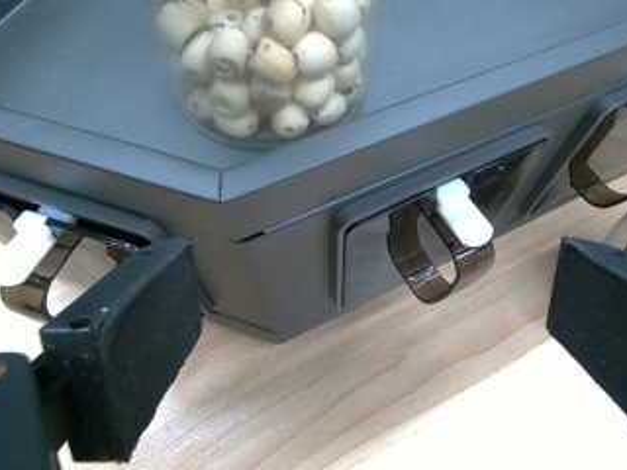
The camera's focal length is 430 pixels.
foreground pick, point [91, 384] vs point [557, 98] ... Point [91, 384].
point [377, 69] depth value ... 15.2 centimeters.
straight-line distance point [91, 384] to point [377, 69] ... 13.3 centimeters.
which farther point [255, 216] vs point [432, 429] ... Point [432, 429].
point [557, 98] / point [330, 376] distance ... 15.9 centimeters.
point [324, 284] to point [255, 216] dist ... 6.8 centimeters.
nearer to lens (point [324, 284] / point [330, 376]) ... Point [324, 284].
